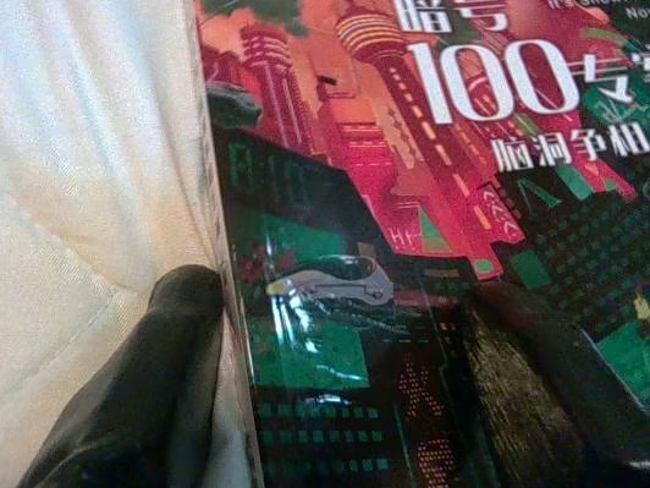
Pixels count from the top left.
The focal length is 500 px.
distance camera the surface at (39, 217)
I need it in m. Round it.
0.10 m
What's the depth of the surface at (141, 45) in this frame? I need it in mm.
122 mm
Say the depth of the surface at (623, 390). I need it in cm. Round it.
6 cm
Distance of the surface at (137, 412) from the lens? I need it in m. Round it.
0.06 m
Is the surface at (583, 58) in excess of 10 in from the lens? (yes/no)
no
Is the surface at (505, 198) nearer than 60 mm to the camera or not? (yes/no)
no
